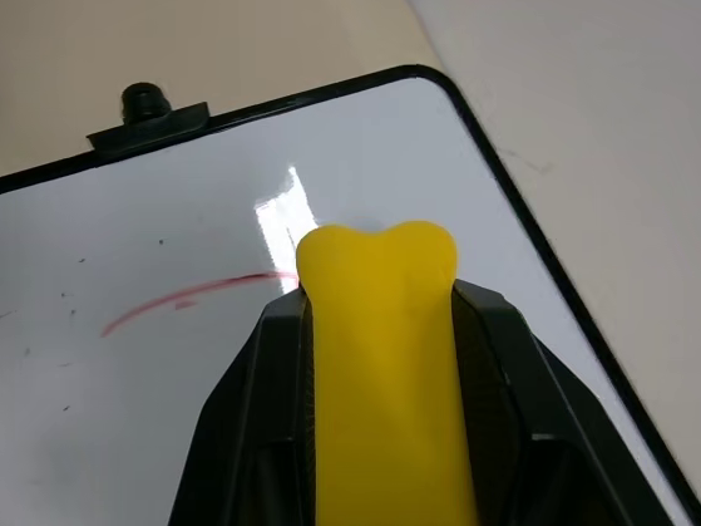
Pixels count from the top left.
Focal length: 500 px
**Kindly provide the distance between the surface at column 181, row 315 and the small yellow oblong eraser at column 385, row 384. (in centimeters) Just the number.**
5.1

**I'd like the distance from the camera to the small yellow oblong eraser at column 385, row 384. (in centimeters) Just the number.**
8.8

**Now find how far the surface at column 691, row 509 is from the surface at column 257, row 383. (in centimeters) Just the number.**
8.7

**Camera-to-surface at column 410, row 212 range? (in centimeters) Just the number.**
11.6

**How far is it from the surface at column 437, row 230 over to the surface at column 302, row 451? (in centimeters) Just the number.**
5.7

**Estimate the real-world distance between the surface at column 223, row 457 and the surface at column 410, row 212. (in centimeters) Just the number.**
7.2

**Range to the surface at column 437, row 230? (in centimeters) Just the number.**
10.4

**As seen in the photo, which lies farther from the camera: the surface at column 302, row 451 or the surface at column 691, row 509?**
surface at column 691, row 509

